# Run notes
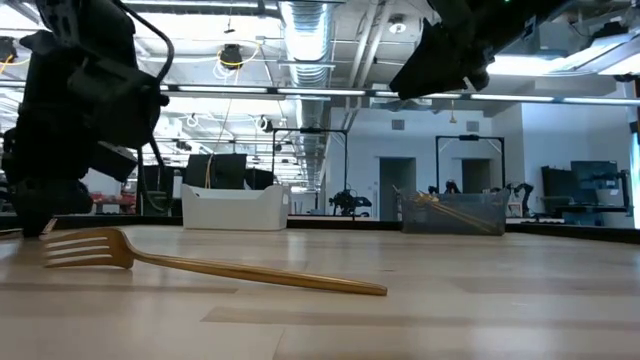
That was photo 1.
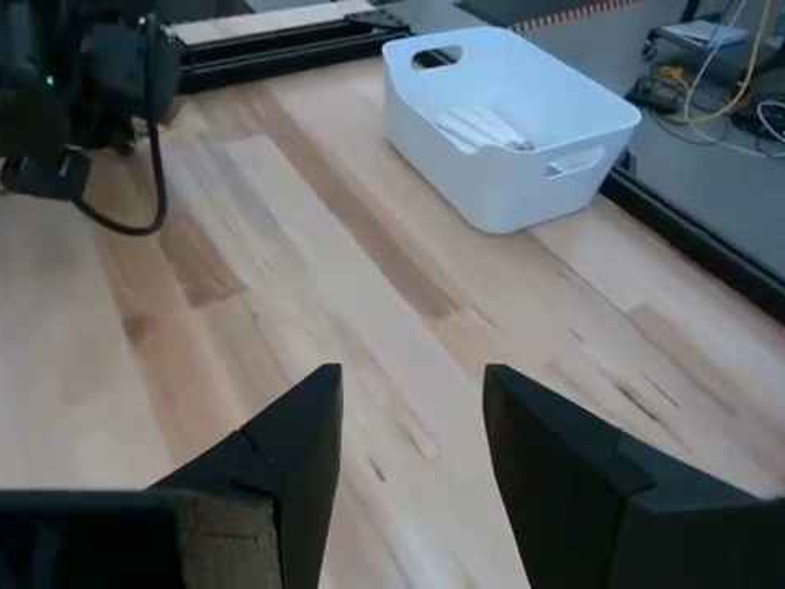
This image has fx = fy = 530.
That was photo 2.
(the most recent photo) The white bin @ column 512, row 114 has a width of 21 centimeters.
